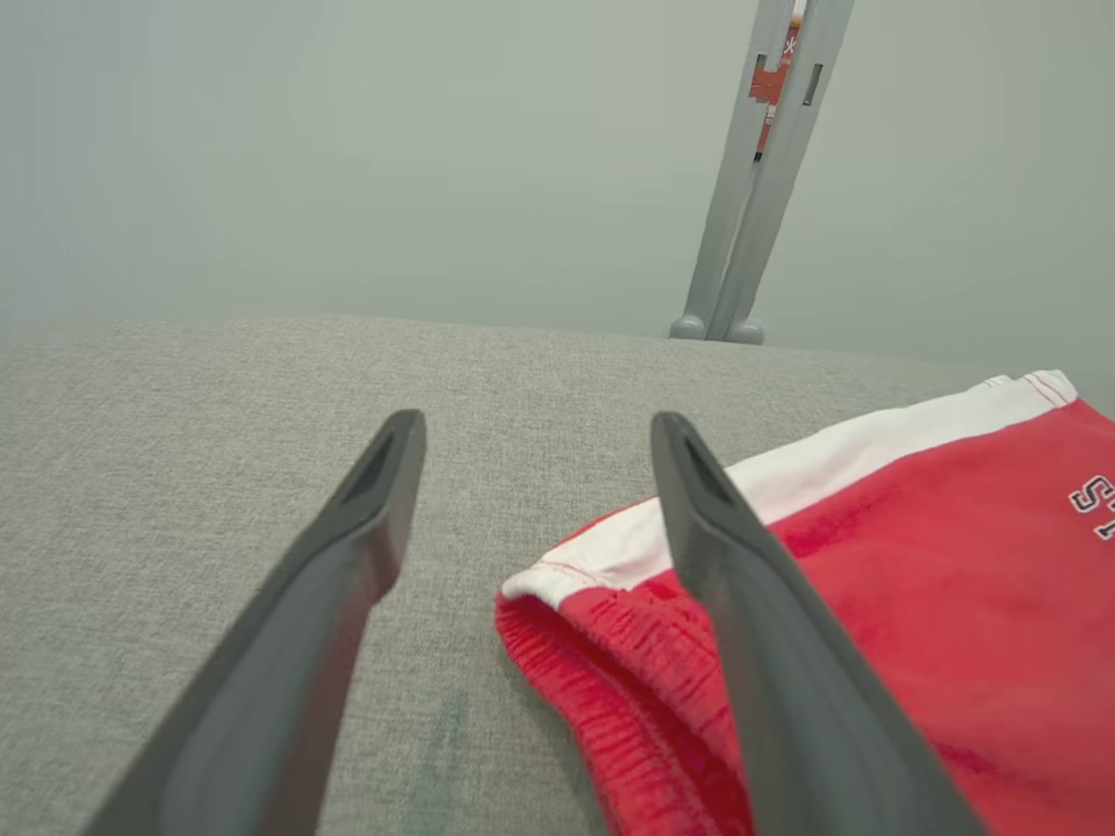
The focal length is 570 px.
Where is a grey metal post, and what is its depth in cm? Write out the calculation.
Position in the image: (765, 173)
Opposite edges: (722, 158), (796, 177)
Size in pixels = sqrt((796 - 722)**2 + (177 - 158)**2) = 76 px
Real size ~ 7.8 cm
Depth = focal length * real size / size in pixels = 570 * 7.8 / 76 = 58.5 cm
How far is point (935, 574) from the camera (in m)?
0.176
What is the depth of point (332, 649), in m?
0.067
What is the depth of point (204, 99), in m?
0.530
